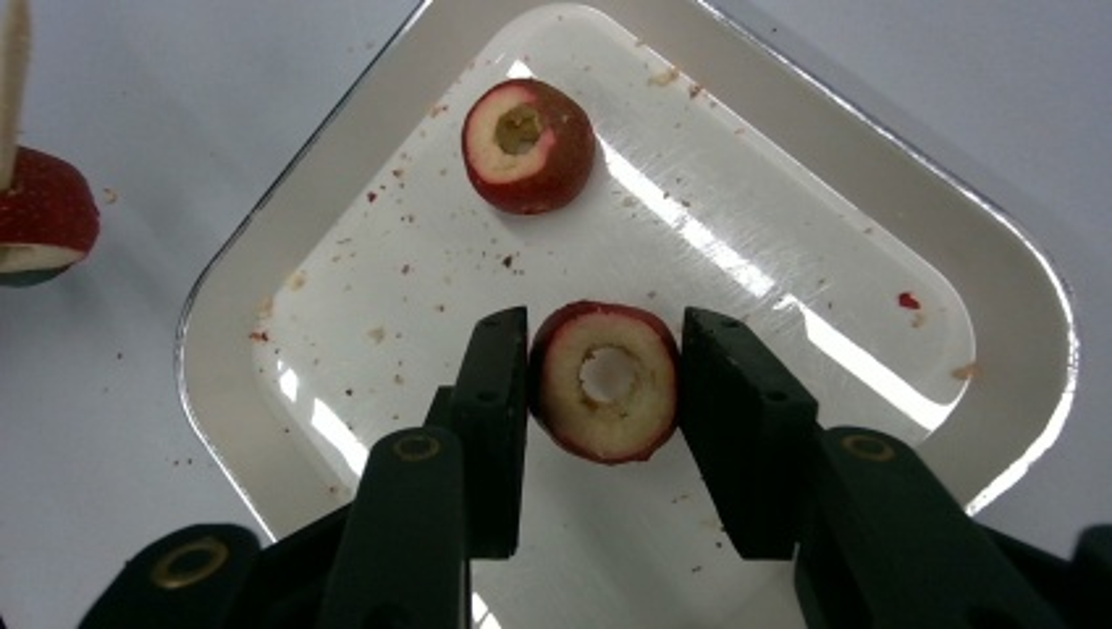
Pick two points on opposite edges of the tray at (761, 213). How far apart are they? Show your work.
Actual size ≈ 17.4 cm
Edge pixels: (207, 275), (1032, 243)
Apparent size = √((1032 − 207)² + (275 − 243)²) = 826 px
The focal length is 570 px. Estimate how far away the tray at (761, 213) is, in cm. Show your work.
Depth = focal length × actual size / apparent size = 570 × 17.4 / 826 = 12.0 cm
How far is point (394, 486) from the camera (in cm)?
6.0
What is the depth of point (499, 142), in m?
0.12
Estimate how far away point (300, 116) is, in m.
0.16
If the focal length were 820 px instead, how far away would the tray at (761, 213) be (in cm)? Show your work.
Depth = focal length × actual size / apparent size = 820 × 17.4 / 826 = 17.3 cm
